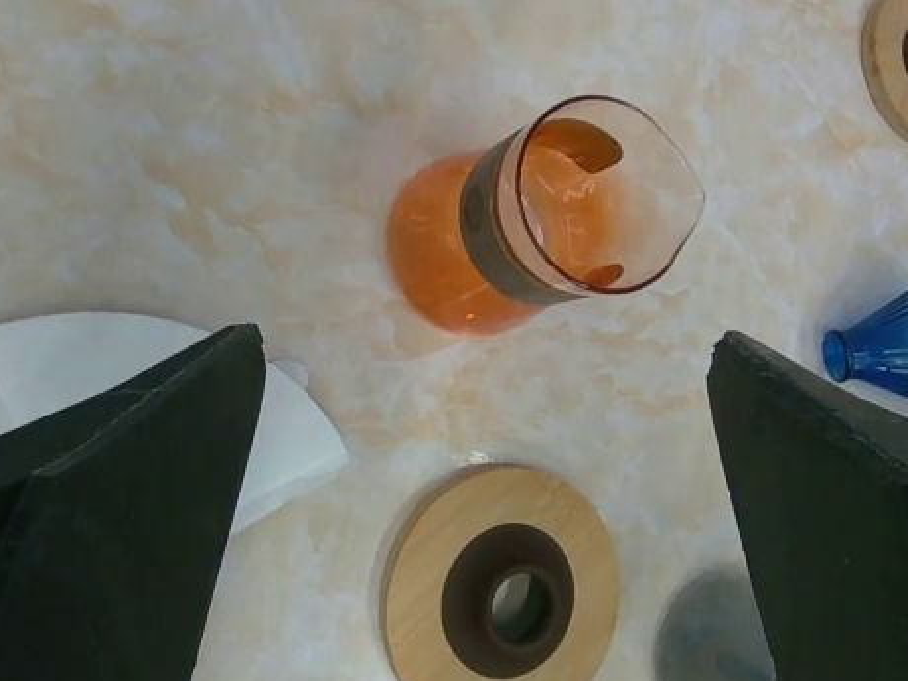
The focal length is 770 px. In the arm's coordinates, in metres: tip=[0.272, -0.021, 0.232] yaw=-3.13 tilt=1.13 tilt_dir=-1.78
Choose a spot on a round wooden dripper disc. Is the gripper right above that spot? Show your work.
Round wooden dripper disc: pixel (502, 522)
Spot straight below the gripper: (290, 387)
Error right in the picture ≈ 0.101 m
Error up in the picture ≈ -0.061 m
Picture right, in the arm's axes = (cos(yaw), sin(yaw)) = (cos(-3.13), sin(-3.13)) = (-1.000, -0.012)
Picture up, in the arm's axes = (-sin(yaw), cos(yaw)) = (0.012, -1.000)
Move = error right · picture right + error up · picture up = 0.101 · (-1.000, -0.012) + (-0.061) · (0.012, -1.000) = (-0.102, 0.060) m
Goal = tip + move = (0.272, -0.021) + (-0.102, 0.060) = (0.170, 0.039) m
Length of the move = √((-0.102)² + 0.060²) = 0.118 m
Lined up (within 0.02 m)? 0.118 ≥ 0.02, so no
